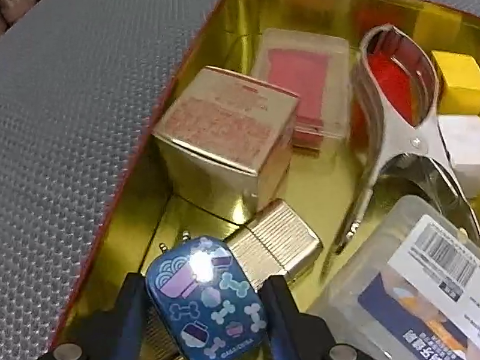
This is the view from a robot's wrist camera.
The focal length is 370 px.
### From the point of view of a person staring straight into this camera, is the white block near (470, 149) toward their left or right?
left

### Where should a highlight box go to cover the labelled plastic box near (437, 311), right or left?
right

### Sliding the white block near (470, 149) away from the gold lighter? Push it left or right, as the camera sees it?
right

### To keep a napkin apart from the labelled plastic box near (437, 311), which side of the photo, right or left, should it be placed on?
left

